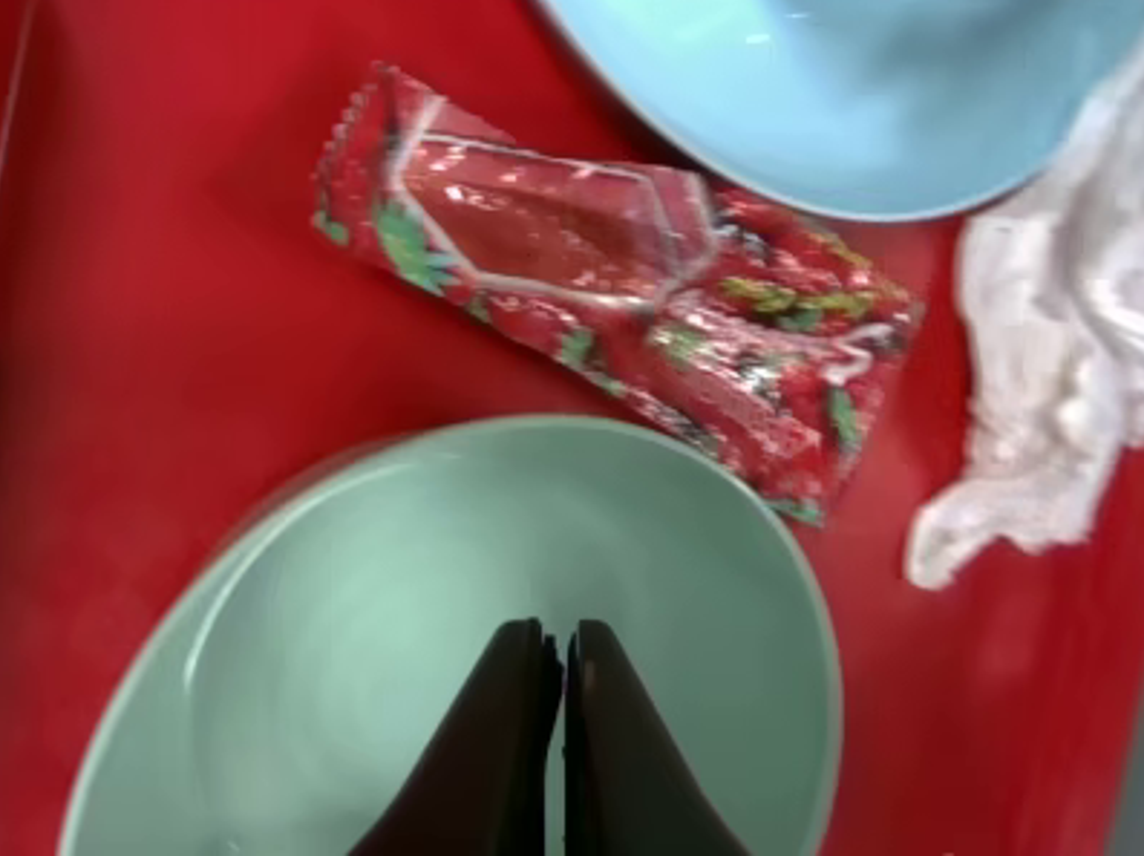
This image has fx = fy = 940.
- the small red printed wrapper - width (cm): 4
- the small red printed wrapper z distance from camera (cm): 18
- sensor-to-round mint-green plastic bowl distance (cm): 16
